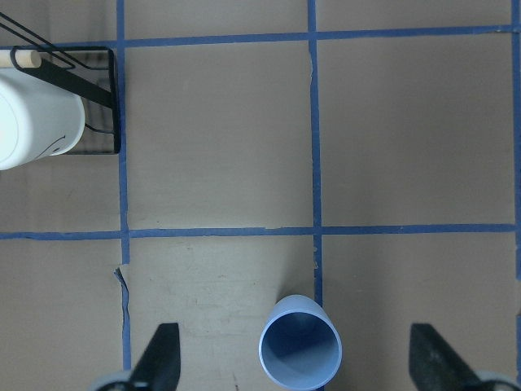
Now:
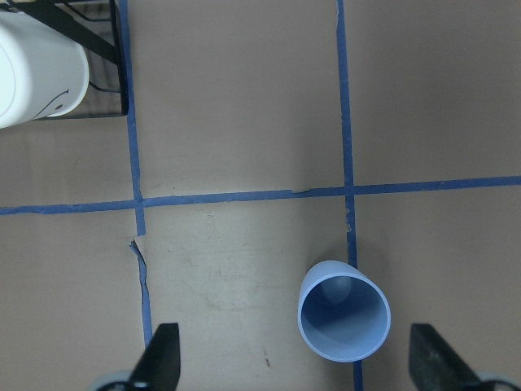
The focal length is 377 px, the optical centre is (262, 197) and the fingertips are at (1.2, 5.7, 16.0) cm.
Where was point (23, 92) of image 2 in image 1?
[24, 139]
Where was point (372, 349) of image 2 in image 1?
[324, 381]
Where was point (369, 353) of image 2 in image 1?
[322, 384]
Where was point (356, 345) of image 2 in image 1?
[312, 376]
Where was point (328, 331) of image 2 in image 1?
[289, 362]
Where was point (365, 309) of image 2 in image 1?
[321, 342]
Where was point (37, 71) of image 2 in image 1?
[38, 121]
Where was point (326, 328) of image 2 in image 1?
[288, 359]
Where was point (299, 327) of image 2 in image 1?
[259, 357]
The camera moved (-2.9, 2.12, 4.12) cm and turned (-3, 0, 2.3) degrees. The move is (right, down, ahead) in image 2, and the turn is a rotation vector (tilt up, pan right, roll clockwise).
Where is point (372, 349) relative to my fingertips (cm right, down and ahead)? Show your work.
Match in image 1: (324, 381)
Lens distortion: small
Without the rotation = (324, 381) rotated by (3, 0, -2.3) degrees = (329, 355)
Parallax in x = 329 - 372 = -43 px
Pixels from centre = 329 - 262 = 67 px
Depth = (focal length * move right - pixels from centre * move ahead) / parallax = (377 * (-2.9) - 67 * 4.12) / (-43) = (-1093.3 - 276.04) / (-43) = -1369.34 / (-43) = 31.8 cm
Right of the camera = (x - centre x) * depth / focal length = (372 - 262) * 31.8 / 377 = 9.3 cm
Down from the camera = (y - centre y) * depth / focal length = (349 - 197) * 31.8 / 377 = 12.8 cm
Offset = (right, down, depth) - fingertips = (9.3, 12.8, 31.8) - (1.2, 5.7, 16.0) = (8.1, 7.1, 15.8) cm
Is that point where the fingertips would close? no
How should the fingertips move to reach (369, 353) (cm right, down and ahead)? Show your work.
Match in image 1: (322, 384)
Lens distortion: small
Without the rotation = (322, 384) rotated by (3, 0, -2.3) degrees = (327, 358)
Parallax in x = 327 - 369 = -42 px
Pixels from centre = 327 - 262 = 65 px
Depth = (focal length * move right - pixels from centre * move ahead) / parallax = (377 * (-2.9) - 65 * 4.12) / (-42) = (-1093.3 - 267.8) / (-42) = -1361.1 / (-42) = 32.4 cm
Right of the camera = (x - centre x) * depth / focal length = (369 - 262) * 32.4 / 377 = 9.2 cm
Down from the camera = (y - centre y) * depth / focal length = (353 - 197) * 32.4 / 377 = 13.4 cm
Offset = (right, down, depth) - fingertips = (9.2, 13.4, 32.4) - (1.2, 5.7, 16.0) = (8.0, 7.7, 16.4) cm
Is that point where the fingertips would close? no
